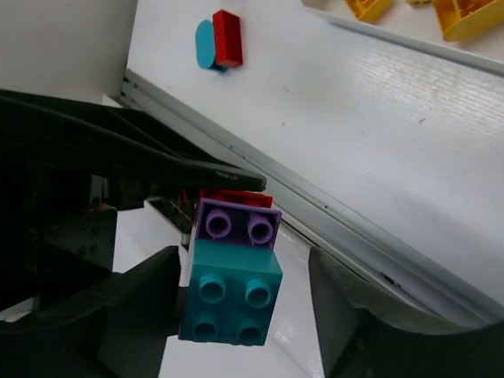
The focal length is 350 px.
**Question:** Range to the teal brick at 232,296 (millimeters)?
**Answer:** 118 mm.

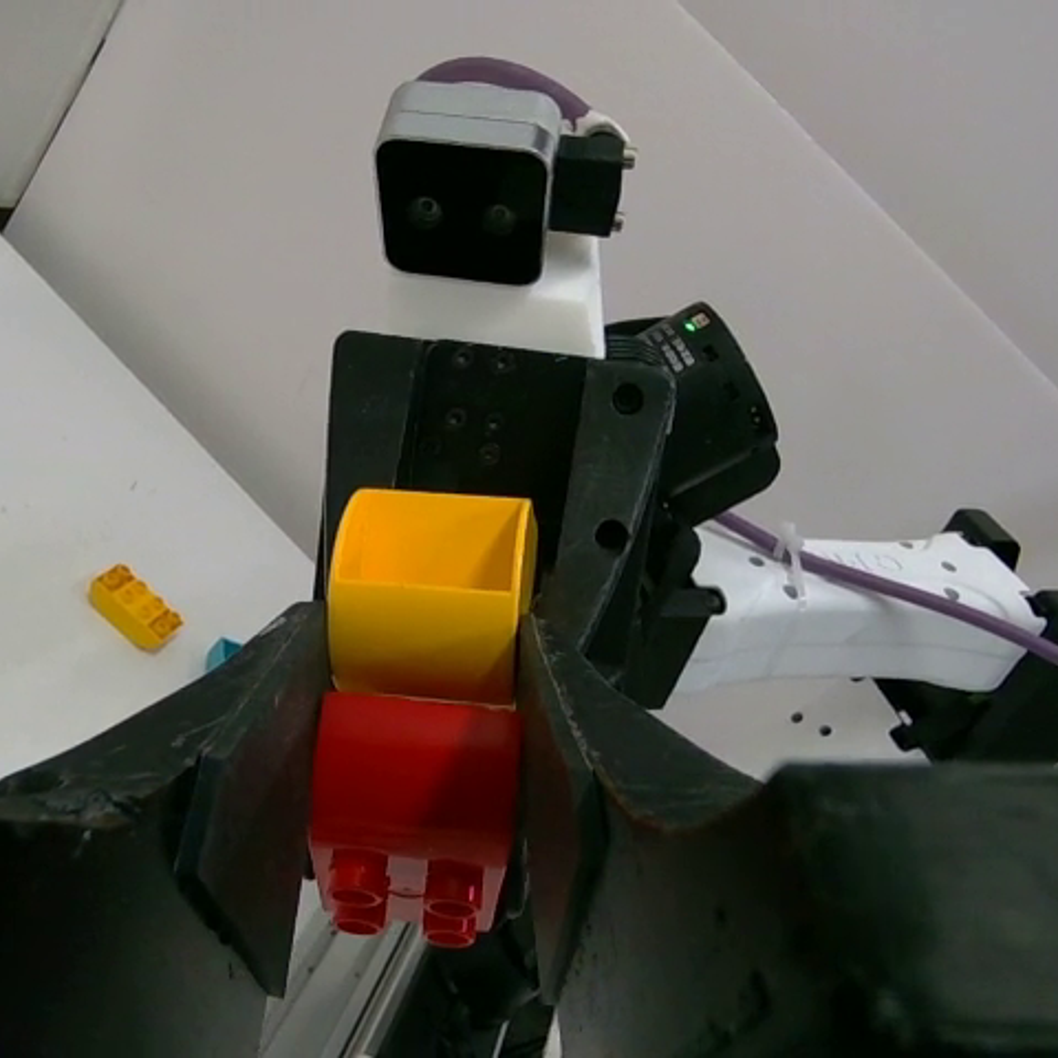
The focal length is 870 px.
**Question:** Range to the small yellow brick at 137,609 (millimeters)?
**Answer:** 595 mm.

